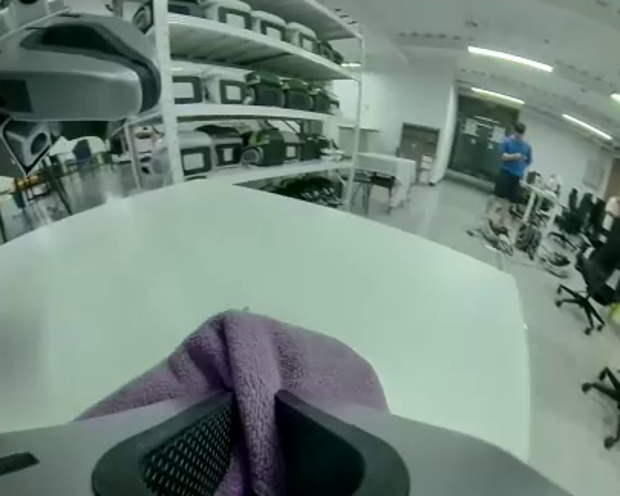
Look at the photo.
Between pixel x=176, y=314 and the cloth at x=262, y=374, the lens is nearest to the cloth at x=262, y=374.
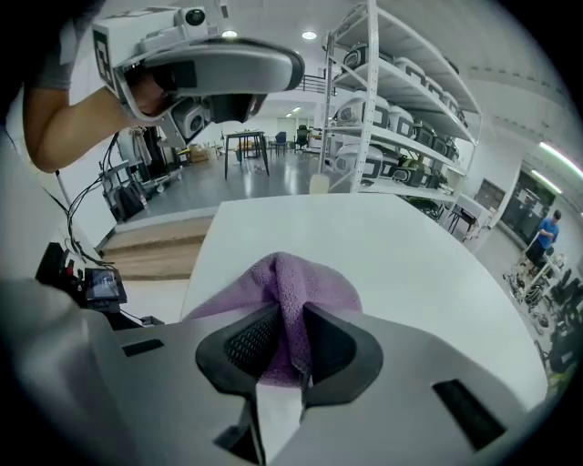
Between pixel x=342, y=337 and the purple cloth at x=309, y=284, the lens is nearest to pixel x=342, y=337.
